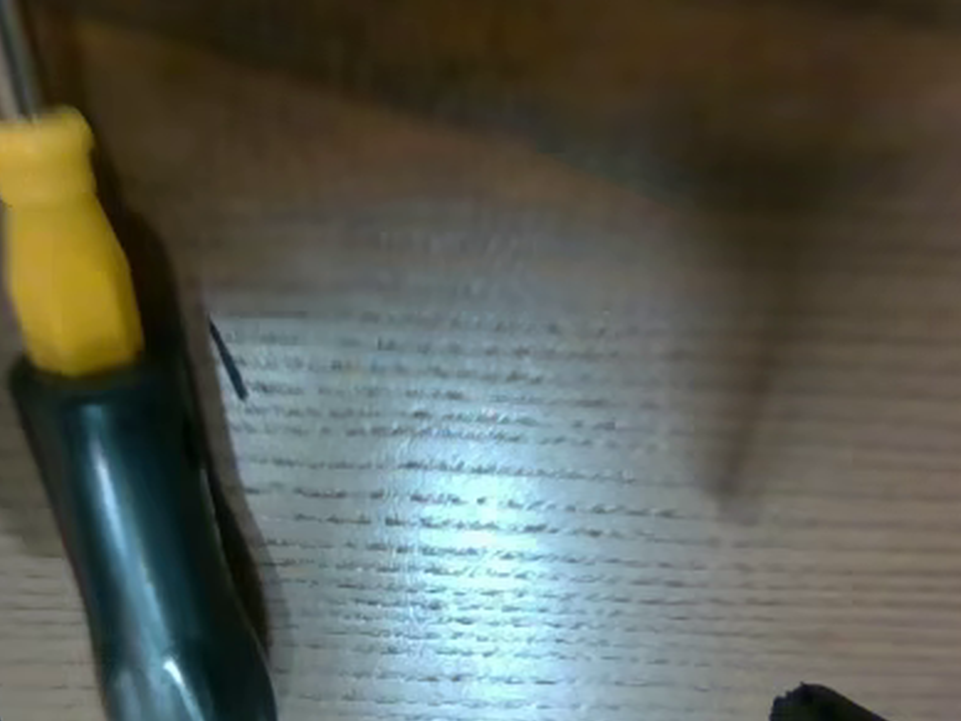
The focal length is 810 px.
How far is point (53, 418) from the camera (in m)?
0.08
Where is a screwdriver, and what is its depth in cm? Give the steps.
Location: (100, 398)
Opposite edges: (28, 433), (185, 387)
Span in pixels = sqrt((185 - 28)^2 + (433 - 387)^2) = 164 px
Real span: about 1.7 cm
Depth = focal length * real span / span in pixels = 810 * 1.7 / 164 = 8.4 cm
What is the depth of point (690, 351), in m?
0.10
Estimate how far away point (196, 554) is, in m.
0.10
